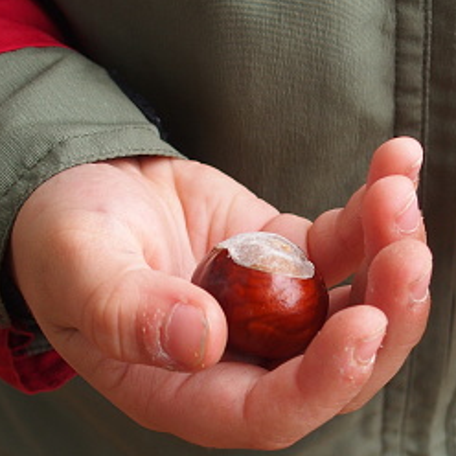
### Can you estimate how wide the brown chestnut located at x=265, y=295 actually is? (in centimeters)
2.9 centimetres

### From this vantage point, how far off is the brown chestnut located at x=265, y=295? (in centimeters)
28.6 centimetres

